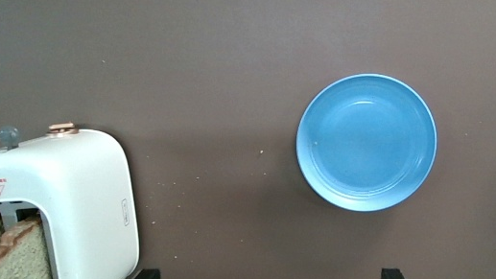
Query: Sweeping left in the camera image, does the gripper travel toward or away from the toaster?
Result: Toward.
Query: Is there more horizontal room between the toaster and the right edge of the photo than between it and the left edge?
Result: Yes.
